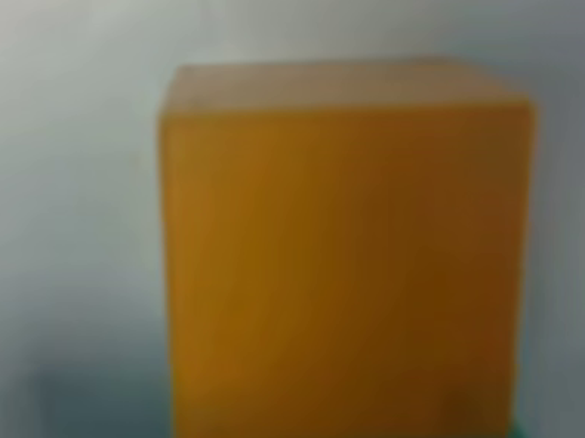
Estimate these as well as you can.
Distance between the spot at pixel [482, 135] and the spot at pixel [125, 185] please
In cm, please. Just the number. Answer: 6.1
how far away is the spot at pixel [8, 406] from the camera in this shot
In cm, please. Just the number. Answer: 14.6
Give an estimate of the distance between the spot at pixel [533, 398] and the spot at pixel [15, 338]. In cm, please. Just the number. Answer: 8.7
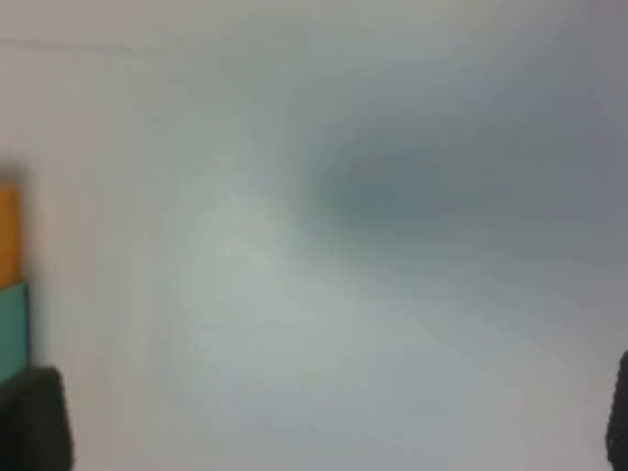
Distance between the spot at pixel [221, 142] and the spot at pixel [465, 30] please
In cm, please. Just the number. Answer: 10.2
how far away is the spot at pixel [465, 30] from the camera in this shot
In cm, please. Just the number. Answer: 24.9
Give an estimate of the distance between the spot at pixel [32, 128] and the spot at pixel [361, 359]. In cm, please. Just the number. Answer: 16.3
